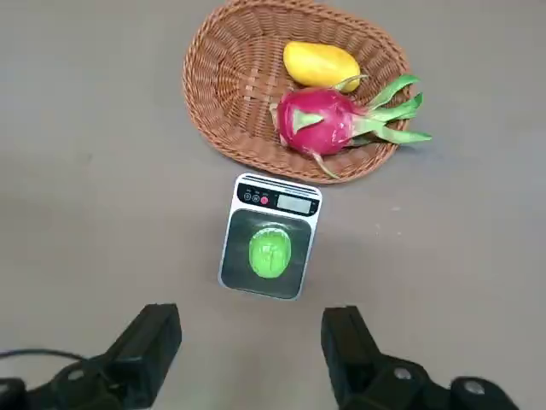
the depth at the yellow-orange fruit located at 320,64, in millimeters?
Approximately 476 millimeters.
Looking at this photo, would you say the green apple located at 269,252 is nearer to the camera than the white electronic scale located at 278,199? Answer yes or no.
Yes.
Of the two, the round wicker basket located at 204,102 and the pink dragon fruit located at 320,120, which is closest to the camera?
The pink dragon fruit.
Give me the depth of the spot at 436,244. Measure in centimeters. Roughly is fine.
Approximately 58 centimeters.
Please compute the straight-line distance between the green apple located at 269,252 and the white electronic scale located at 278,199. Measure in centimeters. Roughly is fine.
Approximately 11 centimeters.
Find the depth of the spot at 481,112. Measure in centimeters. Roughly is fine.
Approximately 54 centimeters.
